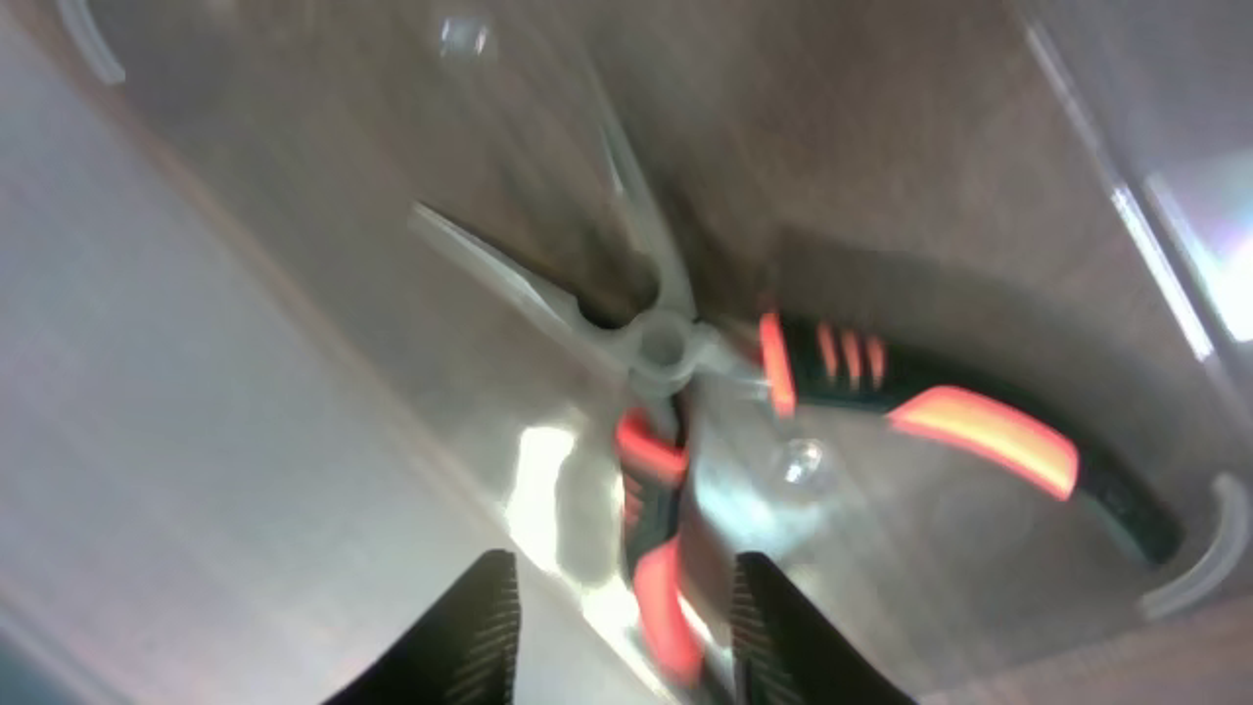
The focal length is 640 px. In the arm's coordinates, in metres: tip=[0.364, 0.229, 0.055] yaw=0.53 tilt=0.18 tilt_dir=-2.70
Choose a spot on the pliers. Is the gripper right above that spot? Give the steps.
Pliers: at (829, 365)
Where the gripper would land: (666, 403)
Gap right in the picture: about 0.033 m
Gap up in the picture: about 0.017 m
Picture right, in the arm's axes = (cos(yaw), sin(yaw)) = (cos(0.53), sin(0.53)) = (0.863, 0.506)
Picture up, in the arm's axes = (-sin(yaw), cos(yaw)) = (-0.506, 0.863)
Move = gap right * picture right + gap up * picture up = 0.033 * (0.863, 0.506) + 0.017 * (-0.506, 0.863) = (0.020, 0.031) m
Goal = tip + move = (0.364, 0.229) + (0.020, 0.031) = (0.384, 0.260) m
Distance to move = sqrt(0.020^2 + 0.031^2) = 0.037 m
Lined up (within 0.02 m)? 0.037 >= 0.02, so no
